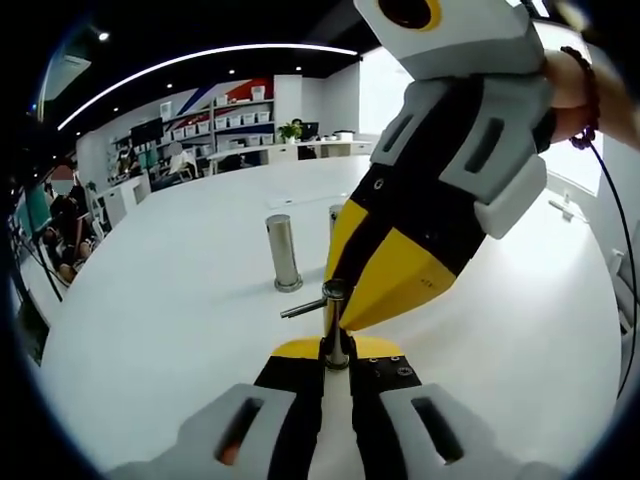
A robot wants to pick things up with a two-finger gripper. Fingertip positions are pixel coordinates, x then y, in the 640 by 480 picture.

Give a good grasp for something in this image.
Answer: [[298, 325], [308, 353]]

